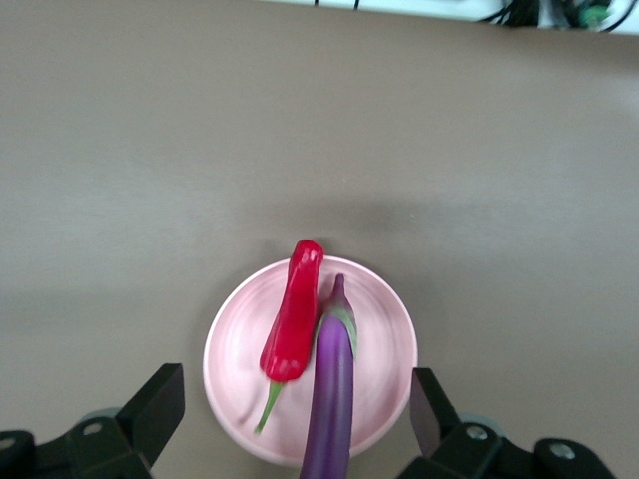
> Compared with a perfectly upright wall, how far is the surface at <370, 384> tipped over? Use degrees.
82
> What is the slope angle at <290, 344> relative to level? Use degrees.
9
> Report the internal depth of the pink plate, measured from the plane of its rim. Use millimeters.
19
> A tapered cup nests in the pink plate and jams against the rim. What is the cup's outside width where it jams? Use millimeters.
190
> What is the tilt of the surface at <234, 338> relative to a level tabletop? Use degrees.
15
